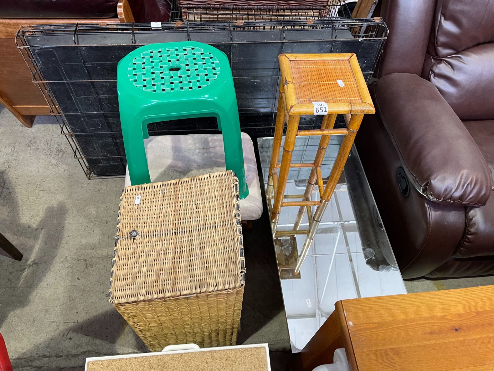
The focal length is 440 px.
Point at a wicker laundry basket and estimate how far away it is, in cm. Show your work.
Location: (181, 261)
Edge pixels: (178, 343), (185, 178)
Size in pixels = √((185 − 178)² + (343 − 178)²) = 165 px
True size ≈ 45.7 cm
Distance = focal length × true size ÷ size in pixels = 440 × 45.7 ÷ 165 = 121.9 cm
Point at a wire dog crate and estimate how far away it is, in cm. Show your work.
Location: (244, 45)
Edge pixels: (42, 92), (383, 42)
Size in pixels = √((383 − 42)² + (92 − 42)²) = 345 px
True size ≈ 120.7 cm
Distance = focal length × true size ÷ size in pixels = 440 × 120.7 ÷ 345 = 153.9 cm
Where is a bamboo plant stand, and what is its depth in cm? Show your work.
Location: (327, 100)
Edge pixels: (294, 272), (330, 54)
Size in pixels = √((330 − 294)² + (272 − 54)²) = 221 px
True size ≈ 62.8 cm
Distance = focal length × true size ÷ size in pixels = 440 × 62.8 ÷ 221 = 125.0 cm
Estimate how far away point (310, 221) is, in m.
1.608
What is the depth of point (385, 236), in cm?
155.2
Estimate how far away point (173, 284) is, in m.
1.124
